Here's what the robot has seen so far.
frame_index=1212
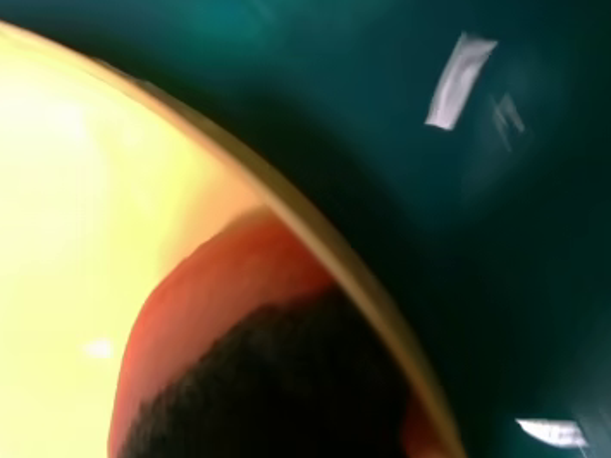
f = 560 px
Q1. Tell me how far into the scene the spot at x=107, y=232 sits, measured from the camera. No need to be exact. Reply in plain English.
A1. The spot at x=107, y=232 sits about 11 cm away.

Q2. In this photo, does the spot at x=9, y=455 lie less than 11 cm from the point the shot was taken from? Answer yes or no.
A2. No.

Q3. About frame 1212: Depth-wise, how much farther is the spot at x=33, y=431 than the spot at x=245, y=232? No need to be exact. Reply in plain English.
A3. 5 cm behind.

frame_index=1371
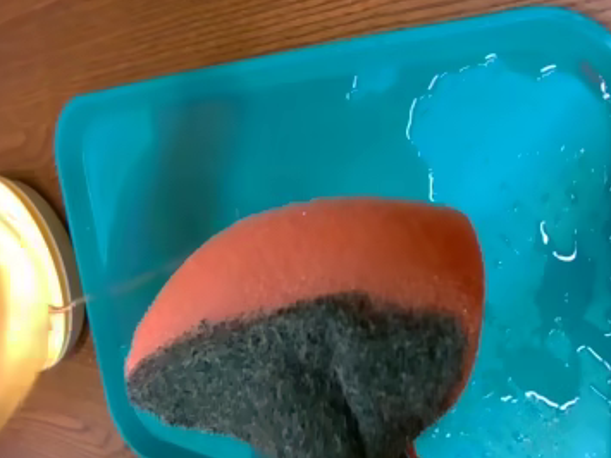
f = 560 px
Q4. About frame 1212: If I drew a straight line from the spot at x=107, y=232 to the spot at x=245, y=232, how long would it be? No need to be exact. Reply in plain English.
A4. Roughly 3 cm.

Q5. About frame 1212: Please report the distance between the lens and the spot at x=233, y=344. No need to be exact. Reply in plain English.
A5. It's roughly 9 cm from the lens.

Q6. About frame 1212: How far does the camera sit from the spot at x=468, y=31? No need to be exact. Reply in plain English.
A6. About 7 cm from the camera.

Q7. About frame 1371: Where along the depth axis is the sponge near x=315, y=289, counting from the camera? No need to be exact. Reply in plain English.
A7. Its depth is about 7 cm.

